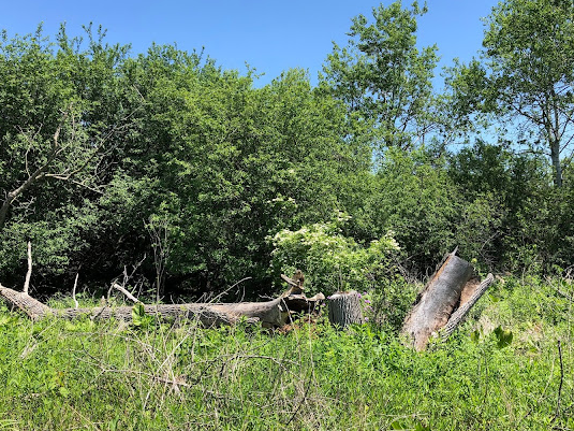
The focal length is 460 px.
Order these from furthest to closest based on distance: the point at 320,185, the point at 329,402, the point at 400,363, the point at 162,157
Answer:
the point at 162,157, the point at 320,185, the point at 400,363, the point at 329,402

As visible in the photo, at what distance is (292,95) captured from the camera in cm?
1196

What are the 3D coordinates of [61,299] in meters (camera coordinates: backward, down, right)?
(-11.86, 2.15, -5.78)

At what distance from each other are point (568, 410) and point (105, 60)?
1482cm

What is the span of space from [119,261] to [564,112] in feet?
59.0

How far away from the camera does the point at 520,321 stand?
6.36 meters

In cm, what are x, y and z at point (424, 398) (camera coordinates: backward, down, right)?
(-346, 139, 105)

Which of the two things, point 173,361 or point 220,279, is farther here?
point 220,279

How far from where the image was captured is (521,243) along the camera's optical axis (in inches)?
580

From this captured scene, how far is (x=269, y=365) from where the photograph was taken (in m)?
3.67

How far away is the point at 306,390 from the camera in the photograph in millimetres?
3082

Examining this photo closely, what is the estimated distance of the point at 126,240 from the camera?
555 inches

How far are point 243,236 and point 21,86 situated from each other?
679cm

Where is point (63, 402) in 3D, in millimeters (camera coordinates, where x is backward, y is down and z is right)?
(-3466, 1407, -1679)

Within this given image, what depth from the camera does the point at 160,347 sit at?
376 cm

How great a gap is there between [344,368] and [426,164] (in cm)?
1408

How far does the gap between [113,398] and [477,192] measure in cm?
1556

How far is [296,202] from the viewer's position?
37.6ft

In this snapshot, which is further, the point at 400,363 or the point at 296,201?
the point at 296,201

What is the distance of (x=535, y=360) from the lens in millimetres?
4445

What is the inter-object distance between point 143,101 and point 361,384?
12190mm

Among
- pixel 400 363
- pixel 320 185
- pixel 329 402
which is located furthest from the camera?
pixel 320 185

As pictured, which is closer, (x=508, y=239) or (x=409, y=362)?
(x=409, y=362)
